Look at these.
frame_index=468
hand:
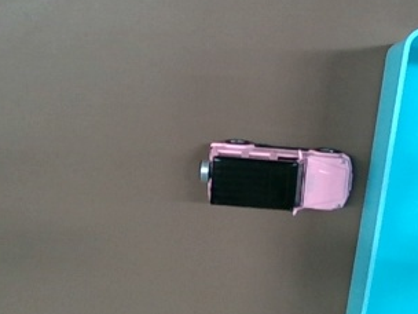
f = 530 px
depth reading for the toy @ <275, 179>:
44.4 cm
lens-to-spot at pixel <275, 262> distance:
50.2 cm
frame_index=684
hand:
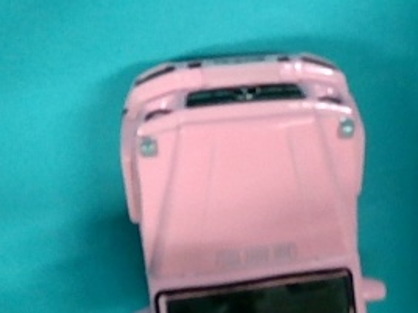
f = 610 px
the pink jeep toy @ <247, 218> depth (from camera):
14.0 cm
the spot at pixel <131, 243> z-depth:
18.0 cm
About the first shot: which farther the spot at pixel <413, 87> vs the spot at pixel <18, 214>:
the spot at pixel <18, 214>
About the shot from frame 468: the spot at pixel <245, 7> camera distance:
45.5 cm
